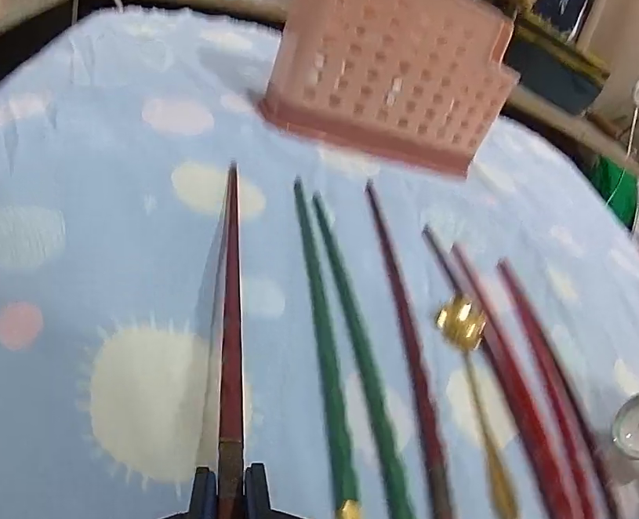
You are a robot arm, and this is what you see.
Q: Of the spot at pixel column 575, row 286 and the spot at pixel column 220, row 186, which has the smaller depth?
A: The spot at pixel column 220, row 186 is the nearer one.
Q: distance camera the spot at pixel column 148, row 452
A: That's 14.1 cm.
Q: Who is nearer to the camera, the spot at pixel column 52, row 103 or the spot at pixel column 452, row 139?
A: The spot at pixel column 52, row 103 is closest.
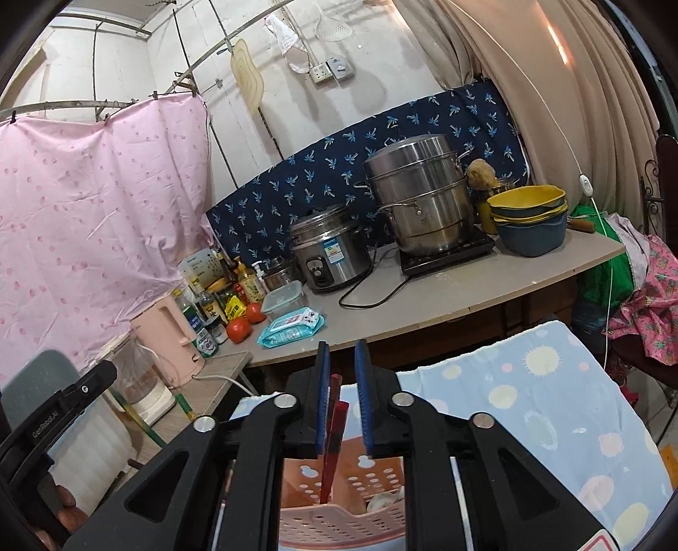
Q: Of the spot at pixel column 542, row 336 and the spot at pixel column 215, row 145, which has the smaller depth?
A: The spot at pixel column 542, row 336 is the nearer one.
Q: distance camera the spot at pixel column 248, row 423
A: That's 6.4 cm.
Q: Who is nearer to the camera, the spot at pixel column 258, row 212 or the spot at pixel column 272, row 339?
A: The spot at pixel column 272, row 339 is closest.
